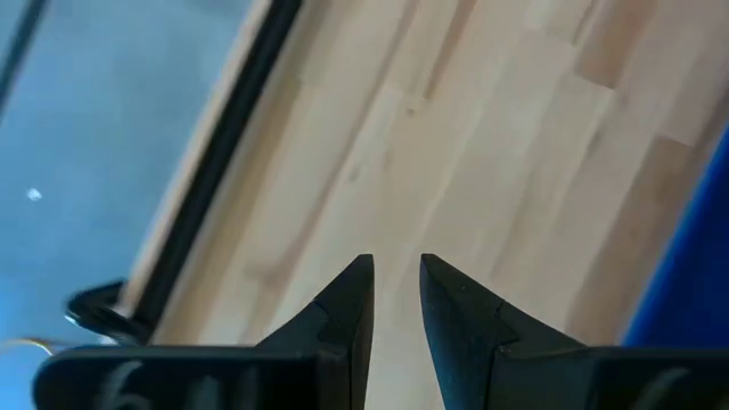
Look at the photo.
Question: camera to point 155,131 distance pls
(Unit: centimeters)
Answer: From where the picture was taken, point 155,131 is about 130.9 cm away.

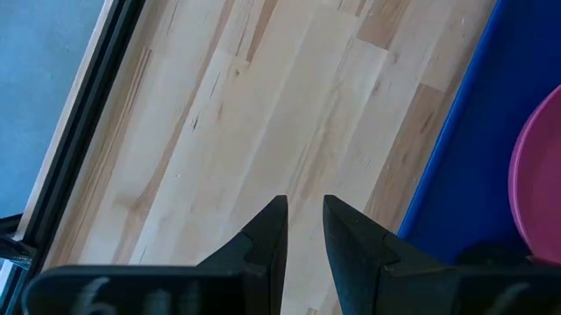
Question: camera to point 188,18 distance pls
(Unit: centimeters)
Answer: From where the picture was taken, point 188,18 is about 32.3 cm away.

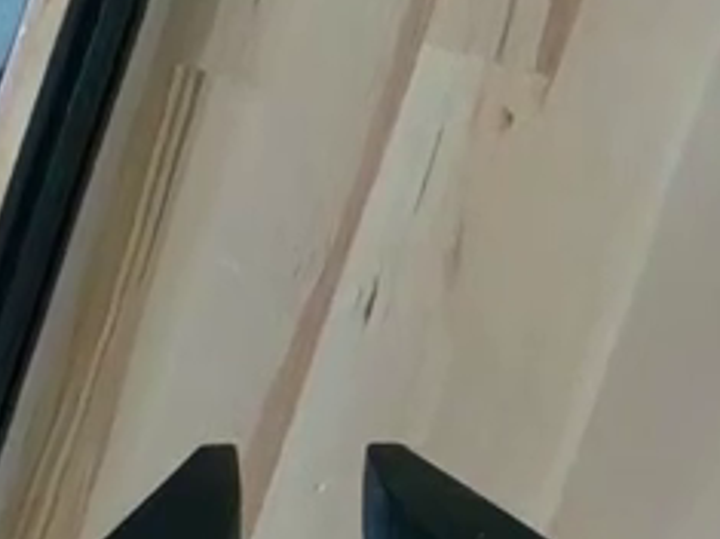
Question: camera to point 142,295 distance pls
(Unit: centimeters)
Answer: From where the picture was taken, point 142,295 is about 34.6 cm away.

